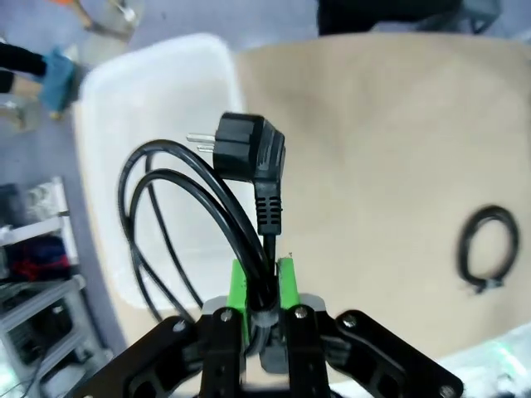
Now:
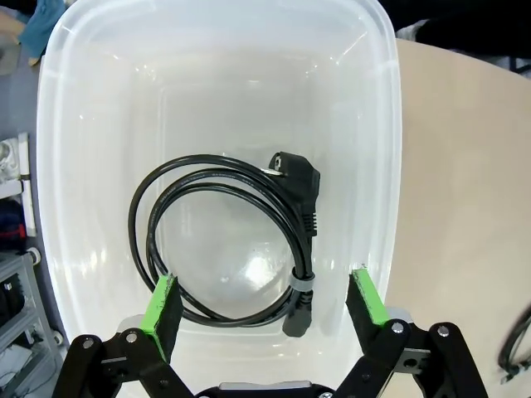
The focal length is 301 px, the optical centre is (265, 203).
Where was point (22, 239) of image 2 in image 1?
[66, 268]
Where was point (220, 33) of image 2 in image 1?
[167, 73]
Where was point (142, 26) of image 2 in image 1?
[127, 78]
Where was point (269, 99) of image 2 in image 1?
[204, 102]
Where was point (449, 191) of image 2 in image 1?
[338, 131]
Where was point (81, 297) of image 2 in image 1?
[111, 218]
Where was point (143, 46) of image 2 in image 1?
[131, 88]
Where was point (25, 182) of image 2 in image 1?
[64, 217]
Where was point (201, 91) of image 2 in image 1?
[168, 106]
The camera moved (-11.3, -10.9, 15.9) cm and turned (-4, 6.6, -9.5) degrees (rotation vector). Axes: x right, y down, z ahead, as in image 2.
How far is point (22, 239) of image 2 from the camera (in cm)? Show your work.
Same point in image 1: (66, 268)
Lens distortion: too large to triangulate
Estimated depth ≈ 115.2 cm
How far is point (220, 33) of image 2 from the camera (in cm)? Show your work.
Same point in image 1: (167, 73)
Lens distortion: too large to triangulate
Estimated depth ≈ 19.7 cm
